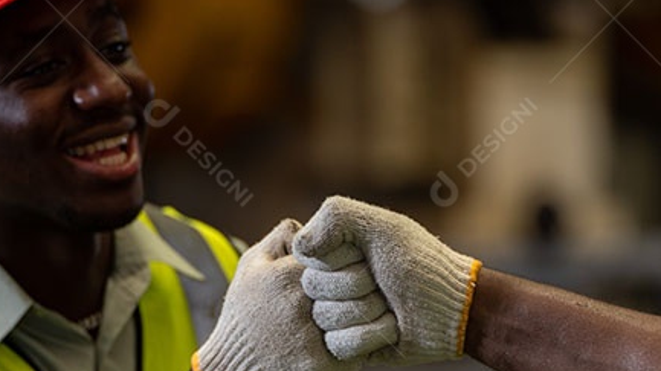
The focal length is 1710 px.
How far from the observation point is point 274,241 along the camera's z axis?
2.35 metres

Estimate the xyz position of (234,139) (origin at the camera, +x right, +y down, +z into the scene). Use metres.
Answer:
(-0.48, -0.23, 8.59)

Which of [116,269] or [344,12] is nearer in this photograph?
[116,269]

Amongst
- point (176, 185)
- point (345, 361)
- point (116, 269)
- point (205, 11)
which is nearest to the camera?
point (345, 361)

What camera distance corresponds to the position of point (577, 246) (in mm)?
7901

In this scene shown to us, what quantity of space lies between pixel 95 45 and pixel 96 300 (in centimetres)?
39

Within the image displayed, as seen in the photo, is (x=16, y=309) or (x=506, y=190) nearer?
(x=16, y=309)

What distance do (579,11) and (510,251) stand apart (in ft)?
3.84

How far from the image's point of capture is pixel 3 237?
2.61 meters

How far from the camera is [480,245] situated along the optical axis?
781 centimetres

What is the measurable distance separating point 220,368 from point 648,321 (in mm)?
606

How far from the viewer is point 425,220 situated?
26.3ft

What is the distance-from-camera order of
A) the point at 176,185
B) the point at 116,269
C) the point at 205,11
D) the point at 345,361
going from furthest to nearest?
the point at 176,185, the point at 205,11, the point at 116,269, the point at 345,361

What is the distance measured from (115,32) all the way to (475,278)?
2.28ft

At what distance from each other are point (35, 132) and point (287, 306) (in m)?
0.52

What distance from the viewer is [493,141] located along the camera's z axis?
7.82m

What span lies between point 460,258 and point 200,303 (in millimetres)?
531

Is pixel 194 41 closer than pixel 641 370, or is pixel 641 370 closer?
pixel 641 370

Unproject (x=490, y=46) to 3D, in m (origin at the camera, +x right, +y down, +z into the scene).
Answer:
(0.74, -0.64, 7.95)

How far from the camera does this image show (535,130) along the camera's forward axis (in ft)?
26.3

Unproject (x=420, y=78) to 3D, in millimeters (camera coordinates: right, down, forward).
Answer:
(422, -499, 8076)

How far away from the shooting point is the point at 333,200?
2263 mm

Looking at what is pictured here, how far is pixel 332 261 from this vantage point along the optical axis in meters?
2.28
